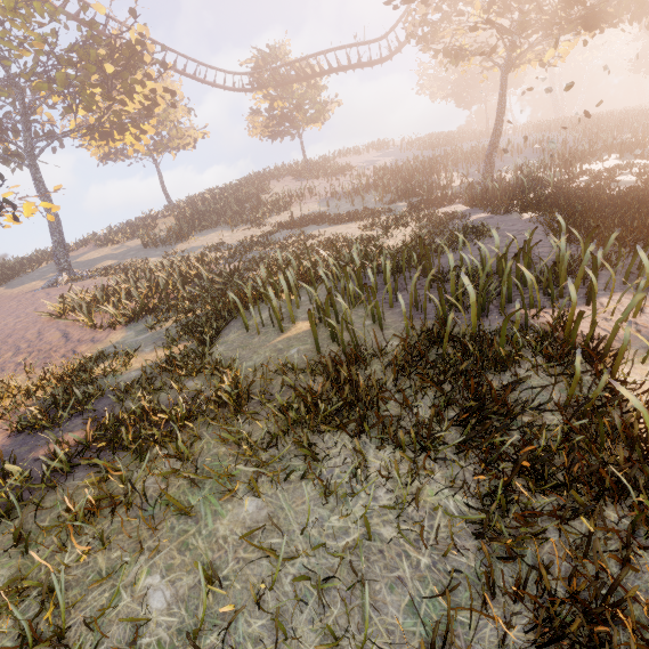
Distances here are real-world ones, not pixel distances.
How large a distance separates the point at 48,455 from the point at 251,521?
335cm

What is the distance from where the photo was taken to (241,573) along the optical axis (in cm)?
299

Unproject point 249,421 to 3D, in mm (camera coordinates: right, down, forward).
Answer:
(-893, 1153, 4416)

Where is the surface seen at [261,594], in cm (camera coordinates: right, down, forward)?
(-47, 203, 280)

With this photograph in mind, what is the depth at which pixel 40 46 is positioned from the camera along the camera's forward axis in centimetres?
1643

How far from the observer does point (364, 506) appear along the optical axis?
322cm

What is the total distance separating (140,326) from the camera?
10.3 metres

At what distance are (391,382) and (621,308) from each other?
13.4 feet

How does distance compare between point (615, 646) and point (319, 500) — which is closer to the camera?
point (615, 646)

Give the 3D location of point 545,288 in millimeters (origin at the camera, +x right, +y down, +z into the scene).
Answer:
(4146, -690, 6697)

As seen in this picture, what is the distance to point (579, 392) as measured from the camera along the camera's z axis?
167 inches

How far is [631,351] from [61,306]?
15374mm

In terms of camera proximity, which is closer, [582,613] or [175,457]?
[582,613]

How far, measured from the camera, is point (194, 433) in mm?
4382

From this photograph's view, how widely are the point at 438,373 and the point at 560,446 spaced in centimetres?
162

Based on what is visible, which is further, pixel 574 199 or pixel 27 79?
pixel 27 79

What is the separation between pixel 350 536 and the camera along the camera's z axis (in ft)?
10.3

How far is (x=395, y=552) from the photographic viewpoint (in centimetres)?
305

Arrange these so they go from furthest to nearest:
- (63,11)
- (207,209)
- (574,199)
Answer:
(207,209)
(63,11)
(574,199)

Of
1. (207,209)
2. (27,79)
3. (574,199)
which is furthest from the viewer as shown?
(207,209)

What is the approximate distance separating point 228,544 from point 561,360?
4354 mm

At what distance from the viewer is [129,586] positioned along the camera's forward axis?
9.76ft

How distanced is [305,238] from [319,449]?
15.8m
